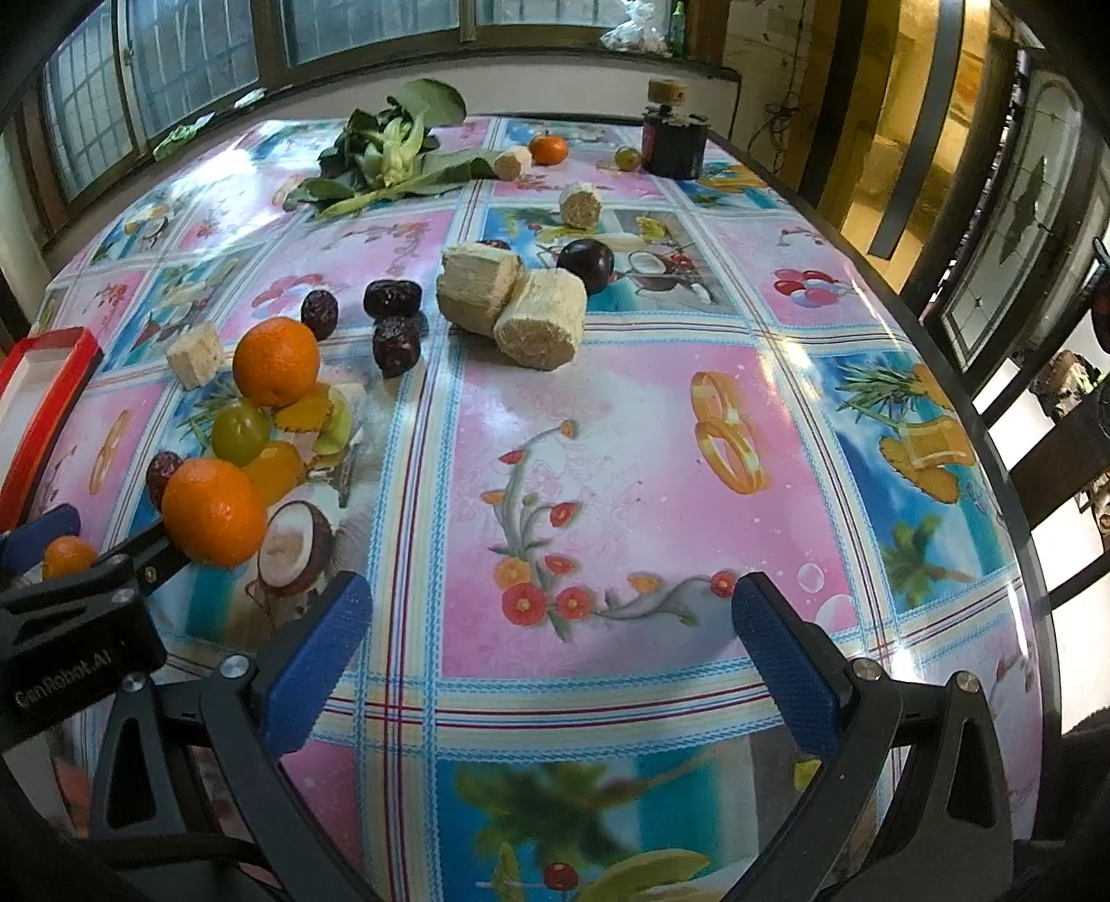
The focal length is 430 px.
In a mirrored copy of the camera image, which side of the pale chunk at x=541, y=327 would the orange at x=275, y=364 appear on: right or left?
right
After img = np.flipud(img), which side of the pale chunk is the orange at x=275, y=364 on, right or left?
left
